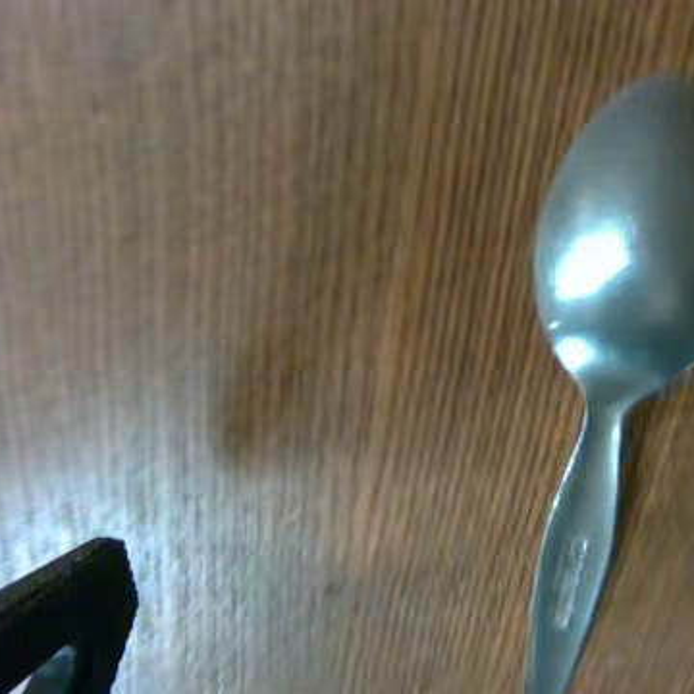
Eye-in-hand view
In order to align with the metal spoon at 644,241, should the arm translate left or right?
Right.
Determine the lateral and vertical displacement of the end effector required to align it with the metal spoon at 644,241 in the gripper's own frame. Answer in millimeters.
Right: 32 mm; up: 46 mm.
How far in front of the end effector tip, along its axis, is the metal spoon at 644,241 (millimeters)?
19 mm.
